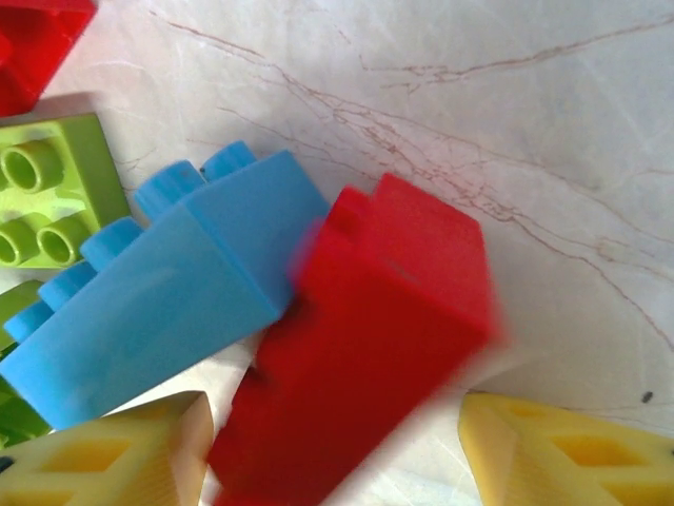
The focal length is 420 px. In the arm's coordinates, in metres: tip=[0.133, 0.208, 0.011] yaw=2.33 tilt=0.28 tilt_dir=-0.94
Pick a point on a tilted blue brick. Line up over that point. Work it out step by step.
Tilted blue brick: at (158, 306)
Going straight down, the gripper lands at: (338, 410)
Offset right in the picture ≈ -0.019 m
Offset up in the picture ≈ 0.040 m
Picture right, in the arm's axes = (cos(yaw), sin(yaw)) = (cos(2.33), sin(2.33)) = (-0.688, 0.725)
Picture up, in the arm's axes = (-sin(yaw), cos(yaw)) = (-0.725, -0.688)
Move = offset right × picture right + offset up × picture up = -0.019 × (-0.688, 0.725) + 0.040 × (-0.725, -0.688) = (-0.016, -0.041) m
Goal = tip + move = (0.133, 0.208) + (-0.016, -0.041) = (0.117, 0.167) m
Length of the move = √((-0.016)² + (-0.041)²) = 0.044 m
Lined up to begin with (within 0.02 m)? 0.044 ≥ 0.02, so no
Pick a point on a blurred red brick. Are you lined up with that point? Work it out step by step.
Blurred red brick: at (379, 316)
Going straight down, the gripper lands at: (338, 410)
Offset right in the picture ≈ 0.012 m
Offset up in the picture ≈ 0.043 m
Picture right, in the arm's axes = (cos(yaw), sin(yaw)) = (cos(2.33), sin(2.33)) = (-0.688, 0.725)
Picture up, in the arm's axes = (-sin(yaw), cos(yaw)) = (-0.725, -0.688)
Move = offset right × picture right + offset up × picture up = 0.012 × (-0.688, 0.725) + 0.043 × (-0.725, -0.688) = (-0.039, -0.021) m
Goal = tip + move = (0.133, 0.208) + (-0.039, -0.021) = (0.094, 0.187) m
Length of the move = √((-0.039)² + (-0.021)²) = 0.044 m
Lined up (within 0.02 m)? 0.044 ≥ 0.02, so no
